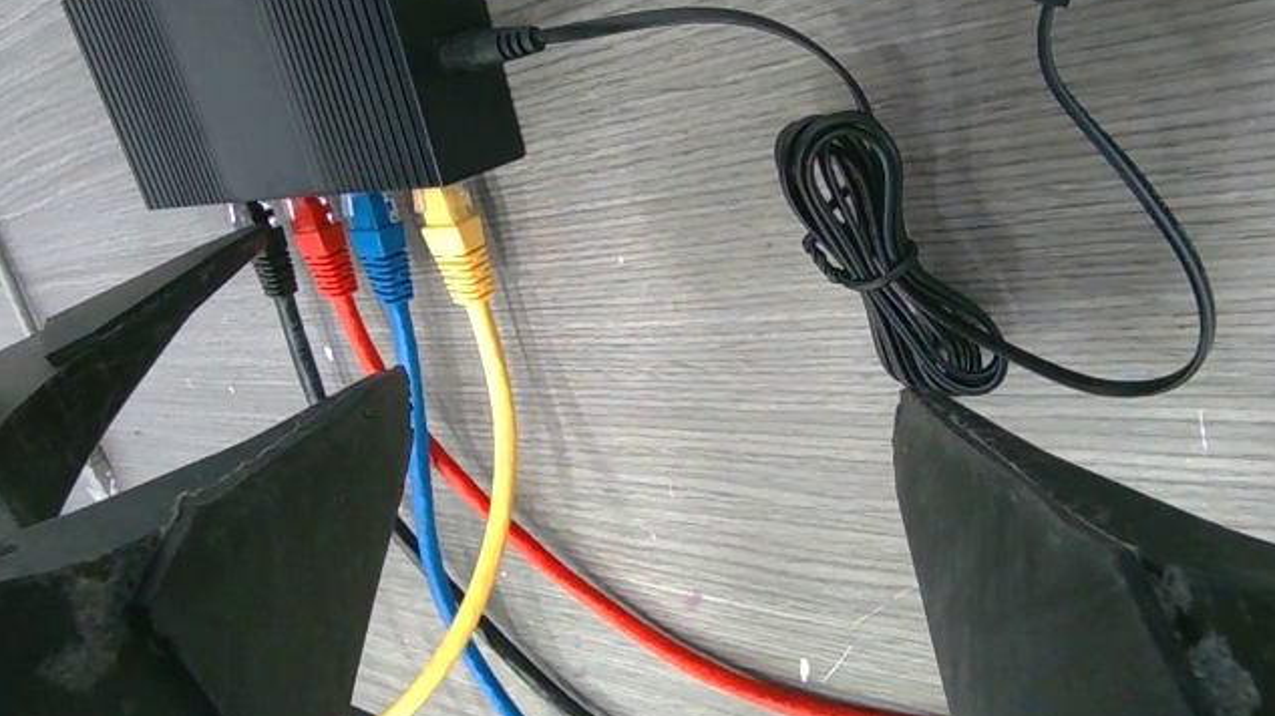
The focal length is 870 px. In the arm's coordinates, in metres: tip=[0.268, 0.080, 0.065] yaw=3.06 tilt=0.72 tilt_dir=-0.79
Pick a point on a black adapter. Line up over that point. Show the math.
Black adapter: pixel (280, 91)
Where the gripper would land: (783, 287)
Offset right in the image ≈ -0.124 m
Offset up in the image ≈ 0.033 m
Image right, in the arm's axes = (cos(yaw), sin(yaw)) = (cos(3.06), sin(3.06)) = (-0.997, 0.082)
Image up, in the arm's axes = (-sin(yaw), cos(yaw)) = (-0.082, -0.997)
Move = offset right × image right + offset up × image up = -0.124 × (-0.997, 0.082) + 0.033 × (-0.082, -0.997) = (0.121, -0.043) m
New position = tip + move = (0.268, 0.080) + (0.121, -0.043) = (0.389, 0.037) m
Length of the move = √(0.121² + (-0.043)²) = 0.128 m
Lined up before moving (within 0.02 m)? 0.128 ≥ 0.02, so no
